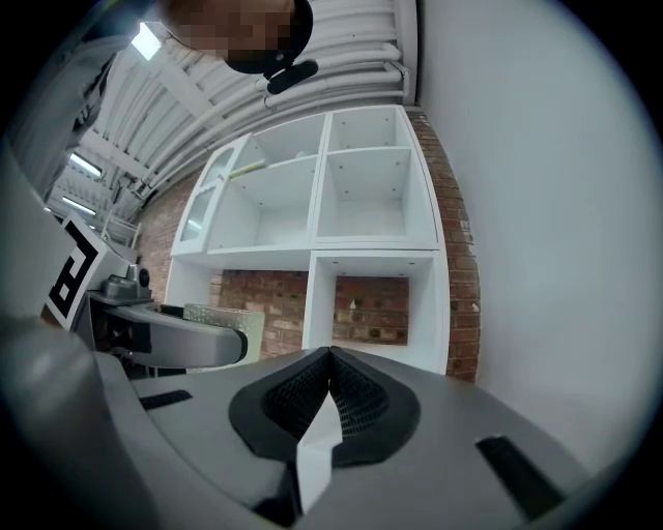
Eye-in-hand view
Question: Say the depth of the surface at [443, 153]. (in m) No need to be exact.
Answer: 0.69

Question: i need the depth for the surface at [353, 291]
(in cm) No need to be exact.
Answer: 61

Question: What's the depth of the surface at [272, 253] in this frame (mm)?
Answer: 402

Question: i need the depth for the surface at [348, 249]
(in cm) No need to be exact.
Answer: 33

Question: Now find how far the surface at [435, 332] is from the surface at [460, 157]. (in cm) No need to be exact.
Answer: 85

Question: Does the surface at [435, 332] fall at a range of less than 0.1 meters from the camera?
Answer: no

